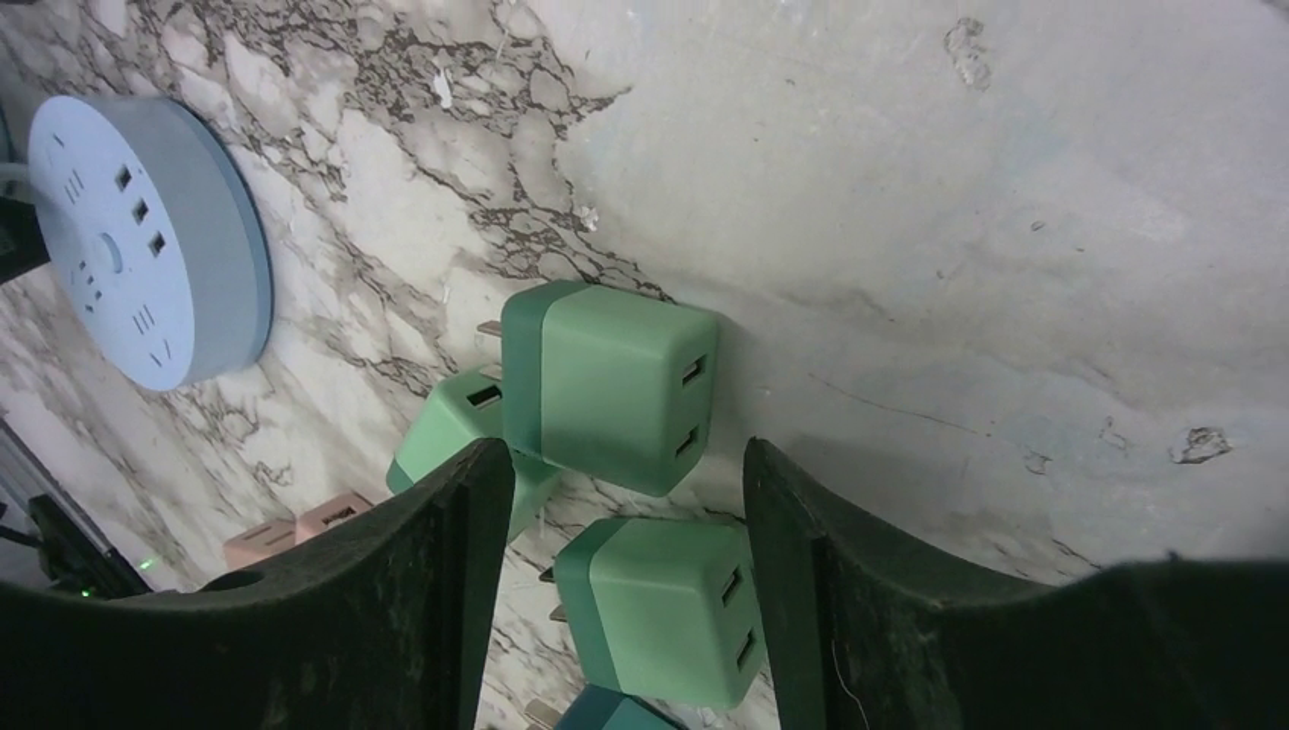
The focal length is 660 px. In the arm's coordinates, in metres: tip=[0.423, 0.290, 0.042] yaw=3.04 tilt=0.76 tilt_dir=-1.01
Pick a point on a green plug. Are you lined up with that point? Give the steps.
Green plug: pixel (605, 350)
Going straight down, the gripper lands at: (625, 452)
Offset right in the image ≈ -0.001 m
Offset up in the image ≈ 0.024 m
Image right, in the arm's axes = (cos(yaw), sin(yaw)) = (cos(3.04), sin(3.04)) = (-0.995, 0.101)
Image up, in the arm's axes = (-sin(yaw), cos(yaw)) = (-0.101, -0.995)
Move = offset right × image right + offset up × image up = -0.001 × (-0.995, 0.101) + 0.024 × (-0.101, -0.995) = (-0.001, -0.024) m
Target = tip + move = (0.423, 0.290) + (-0.001, -0.024) = (0.422, 0.266) m
Length of the move = √((-0.001)² + (-0.024)²) = 0.024 m
Lined up (within 0.02 m)? 0.024 ≥ 0.02, so no
